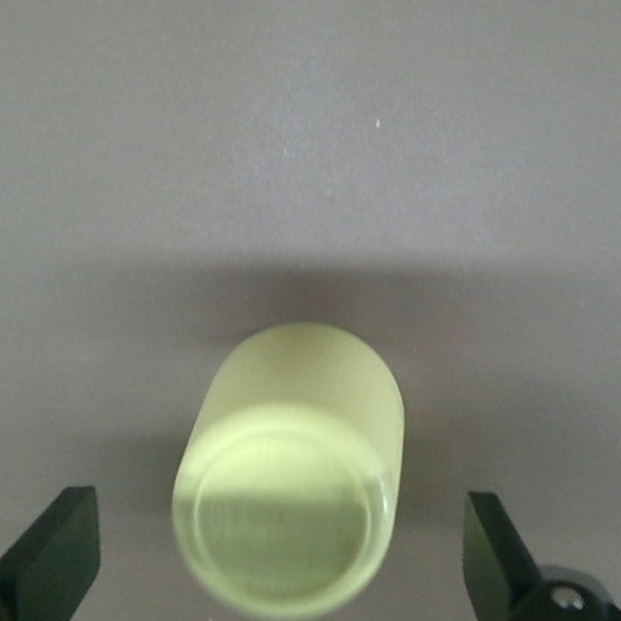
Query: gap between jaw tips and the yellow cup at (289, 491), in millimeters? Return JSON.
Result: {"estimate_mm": 14}
